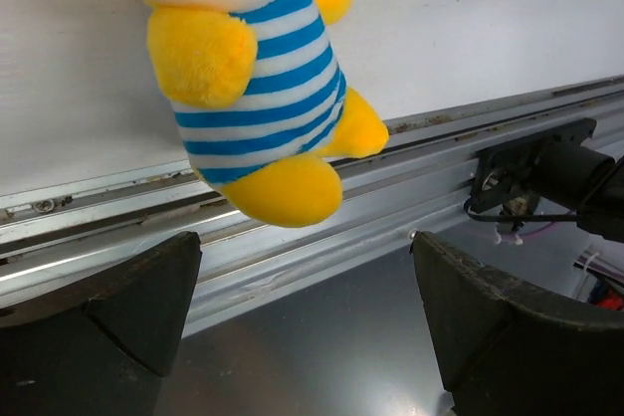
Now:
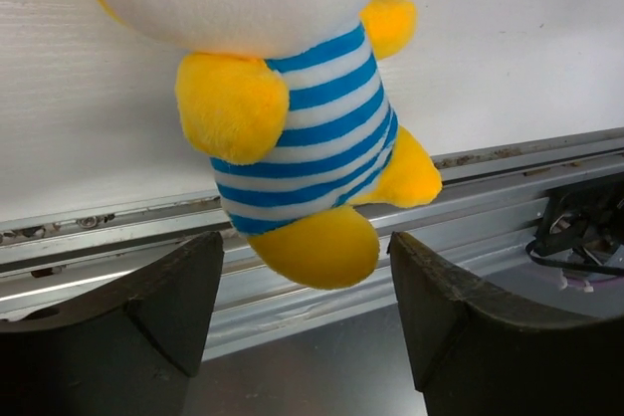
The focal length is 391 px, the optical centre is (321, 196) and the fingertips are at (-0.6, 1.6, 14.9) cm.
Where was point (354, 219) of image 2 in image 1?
[318, 163]
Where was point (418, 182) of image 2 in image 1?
[369, 132]
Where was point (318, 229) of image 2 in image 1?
[287, 172]
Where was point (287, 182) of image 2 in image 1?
[255, 129]
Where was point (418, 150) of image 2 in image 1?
[365, 106]
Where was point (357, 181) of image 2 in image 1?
[316, 132]
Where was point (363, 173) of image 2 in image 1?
[321, 124]
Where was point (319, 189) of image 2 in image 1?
[285, 136]
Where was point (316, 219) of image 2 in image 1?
[283, 163]
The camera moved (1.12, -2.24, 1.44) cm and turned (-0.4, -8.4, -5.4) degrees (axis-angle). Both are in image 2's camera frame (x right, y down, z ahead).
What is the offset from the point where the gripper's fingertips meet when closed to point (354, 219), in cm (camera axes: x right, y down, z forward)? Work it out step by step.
Match in image 1: (318, 163)
Lens distortion: small
Without the rotation = (318, 163) rotated by (0.4, 8.4, 5.4) degrees = (379, 162)
Disparity in y = 162 - 219 = -57 px
Pixels from centre = 162 - 196 = -34 px
Depth = (focal length * move down - pixels from centre * move ahead) / disparity = (391 * (-2.24) - (-34) * 1.44) / (-57) = (-875.84 - (-48.96)) / (-57) = -826.88 / (-57) = 14.5 cm
Right of the camera = (x - centre x) * depth / focal length = (354 - 321) * 14.5 / 391 = 1.2 cm
Down from the camera = (y - centre y) * depth / focal length = (219 - 196) * 14.5 / 391 = 0.9 cm
From the fingertips = (right, down, depth) - fingertips = (1.2, 0.9, 14.5) - (-0.6, 1.6, 14.9) = (1.8, -0.7, -0.4) cm
Between the fingers? yes
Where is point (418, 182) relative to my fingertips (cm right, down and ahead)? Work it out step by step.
Match in image 1: (369, 132)
Lens distortion: small
Without the rotation = (369, 132) rotated by (0.4, 8.4, 5.4) degrees = (435, 135)
Disparity in y = 135 - 182 = -47 px
Pixels from centre = 135 - 196 = -61 px
Depth = (focal length * move down - pixels from centre * move ahead) / disparity = (391 * (-2.24) - (-61) * 1.44) / (-47) = (-875.84 - (-87.84)) / (-47) = -788 / (-47) = 16.8 cm
Right of the camera = (x - centre x) * depth / focal length = (418 - 321) * 16.8 / 391 = 4.2 cm
Down from the camera = (y - centre y) * depth / focal length = (182 - 196) * 16.8 / 391 = -0.6 cm
From the fingertips = (right, down, depth) - fingertips = (4.2, -0.6, 16.8) - (-0.6, 1.6, 14.9) = (4.8, -2.2, 1.9) cm
Between the fingers? no
